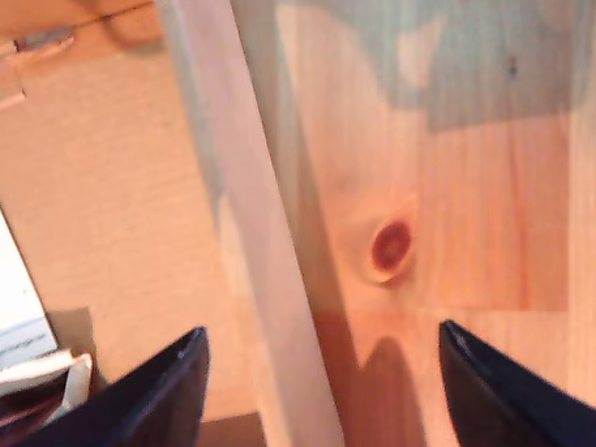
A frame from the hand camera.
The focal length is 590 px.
<question>Camera-to-surface at (517, 432) range, in cm? A rough figure will do.</question>
<answer>9 centimeters</answer>
<question>What's the as-the-crow-flies distance from the surface at (517, 432) to the surface at (500, 375), in cm? A rough figure will do.</question>
<answer>1 centimeter</answer>
<question>Guess how far the surface at (260, 121) is from the lens. In cm, please. A rough figure will do.</question>
<answer>20 centimeters</answer>
<question>Quick check: how far is the surface at (260, 121) from the surface at (468, 185), in cm? A rough figure will do.</question>
<answer>7 centimeters</answer>
<question>What's the camera depth reading for the surface at (185, 222), in cm? A rough figure will do.</question>
<answer>21 centimeters</answer>
<question>What's the camera depth reading for the surface at (468, 185), in cm? A rough figure will do.</question>
<answer>19 centimeters</answer>
<question>How far is the surface at (483, 312) located from the surface at (185, 222), in cm? A rough figure will do.</question>
<answer>11 centimeters</answer>
